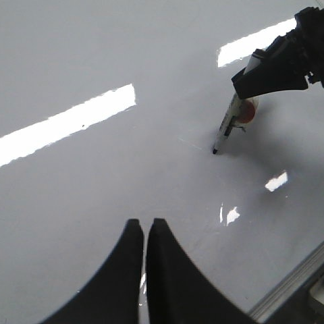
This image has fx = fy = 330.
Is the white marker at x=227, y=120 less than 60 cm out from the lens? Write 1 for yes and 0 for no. 1
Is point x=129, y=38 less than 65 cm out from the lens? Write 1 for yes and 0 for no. 1
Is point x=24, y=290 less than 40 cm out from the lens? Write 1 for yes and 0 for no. 1
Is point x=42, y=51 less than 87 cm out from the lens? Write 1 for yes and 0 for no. 1
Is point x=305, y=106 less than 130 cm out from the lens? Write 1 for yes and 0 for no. 1
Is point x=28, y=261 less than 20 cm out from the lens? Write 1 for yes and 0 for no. 0
